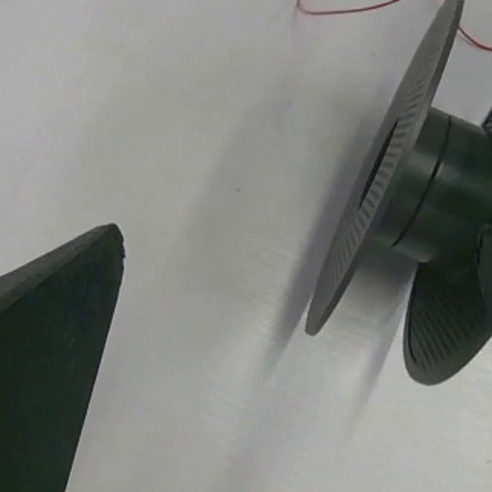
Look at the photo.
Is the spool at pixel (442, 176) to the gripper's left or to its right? Right.
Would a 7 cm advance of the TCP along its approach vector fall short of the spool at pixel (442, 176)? Yep.
